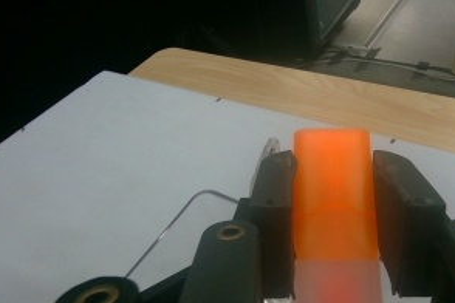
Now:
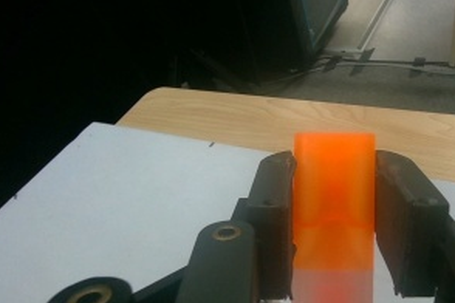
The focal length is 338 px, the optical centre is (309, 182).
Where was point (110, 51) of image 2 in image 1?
[121, 16]
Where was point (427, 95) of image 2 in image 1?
hidden
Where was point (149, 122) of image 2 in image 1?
[159, 77]
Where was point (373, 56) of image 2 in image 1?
[379, 55]
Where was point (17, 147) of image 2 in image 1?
[19, 97]
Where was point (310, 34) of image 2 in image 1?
[319, 26]
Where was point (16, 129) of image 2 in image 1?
[19, 78]
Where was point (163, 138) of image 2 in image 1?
[172, 90]
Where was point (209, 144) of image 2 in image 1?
[216, 99]
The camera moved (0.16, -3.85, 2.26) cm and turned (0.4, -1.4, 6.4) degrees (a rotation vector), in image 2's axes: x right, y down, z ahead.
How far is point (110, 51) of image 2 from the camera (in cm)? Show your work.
Match in image 1: (121, 16)
Lens distortion: small
Without the rotation = (121, 16) rotated by (-0.4, 1.4, -6.4) degrees = (115, 42)
Disparity in y = 42 − 51 = -9 px, too small to triangulate
Depth ≈ 101.1 cm
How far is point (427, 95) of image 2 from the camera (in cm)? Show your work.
Match in image 1: hidden, so can't triangulate
Depth ≈ 135.8 cm
